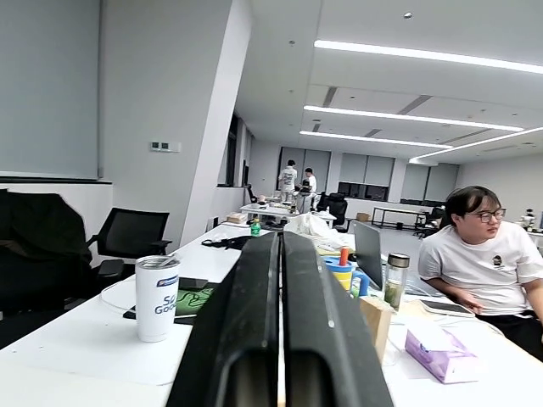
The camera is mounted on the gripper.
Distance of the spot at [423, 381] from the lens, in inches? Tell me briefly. In camera coordinates, the spot at [423, 381] has a depth of 20.5 inches.
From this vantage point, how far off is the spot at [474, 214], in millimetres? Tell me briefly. The camera sees the spot at [474, 214] at a depth of 1070 millimetres.
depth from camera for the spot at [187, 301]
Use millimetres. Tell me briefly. Seen from the camera, the spot at [187, 301] lies at a depth of 739 millimetres.
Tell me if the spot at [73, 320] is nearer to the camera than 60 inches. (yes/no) Yes.
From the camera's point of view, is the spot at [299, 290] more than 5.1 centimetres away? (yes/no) Yes.
